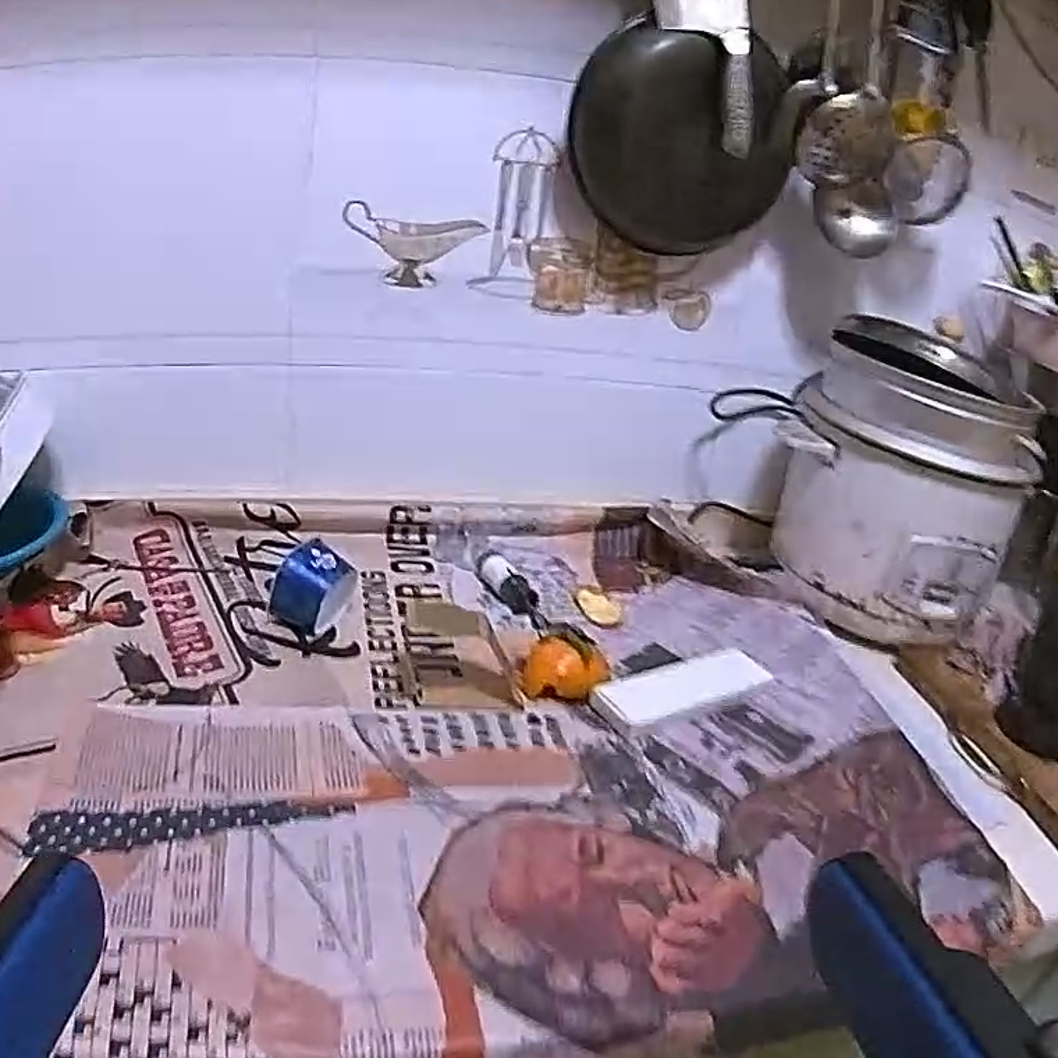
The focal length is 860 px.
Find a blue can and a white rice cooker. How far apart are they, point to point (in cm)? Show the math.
Blue can: at (311, 585), depth ≈ 64.4 cm
White rice cooker: at (913, 460), depth ≈ 64.7 cm
Offset across the image ≈ 51.2 cm
Depth offset = 64.7 - 64.4 = 0.3 cm
Straight-line distance = √(offset across the image² + depth offset²) = √(51.2² + 0.3²) = 51.2 cm
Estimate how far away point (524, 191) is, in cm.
70.3
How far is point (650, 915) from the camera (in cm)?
45.6
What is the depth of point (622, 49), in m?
0.581
